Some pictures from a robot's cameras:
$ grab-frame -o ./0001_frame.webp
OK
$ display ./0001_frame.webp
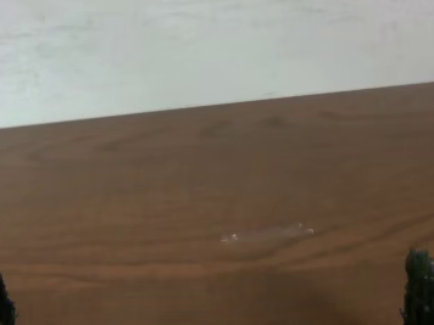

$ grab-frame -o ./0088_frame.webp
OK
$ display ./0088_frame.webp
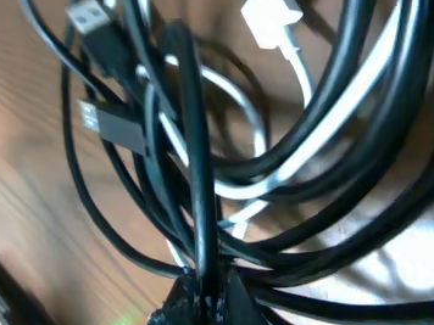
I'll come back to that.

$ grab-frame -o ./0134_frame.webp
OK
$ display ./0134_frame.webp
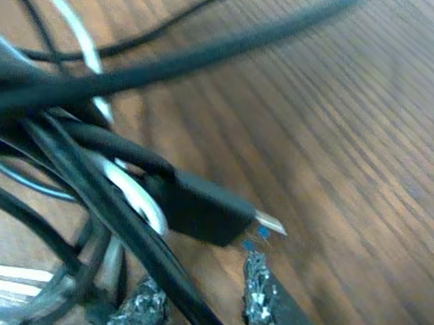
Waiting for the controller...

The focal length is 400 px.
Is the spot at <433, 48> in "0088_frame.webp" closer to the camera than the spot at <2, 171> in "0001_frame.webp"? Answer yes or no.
Yes
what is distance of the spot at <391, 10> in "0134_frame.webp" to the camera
246 mm
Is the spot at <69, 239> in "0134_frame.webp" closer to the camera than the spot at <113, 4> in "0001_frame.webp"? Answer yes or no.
Yes
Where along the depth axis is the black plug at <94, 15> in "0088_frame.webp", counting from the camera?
143 mm
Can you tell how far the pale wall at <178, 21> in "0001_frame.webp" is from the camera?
549 mm
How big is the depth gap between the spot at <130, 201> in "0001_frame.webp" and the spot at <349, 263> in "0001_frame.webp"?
98 mm
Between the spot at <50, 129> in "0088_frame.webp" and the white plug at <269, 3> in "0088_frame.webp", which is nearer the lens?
The white plug at <269, 3> in "0088_frame.webp"
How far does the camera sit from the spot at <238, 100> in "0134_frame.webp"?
198 mm
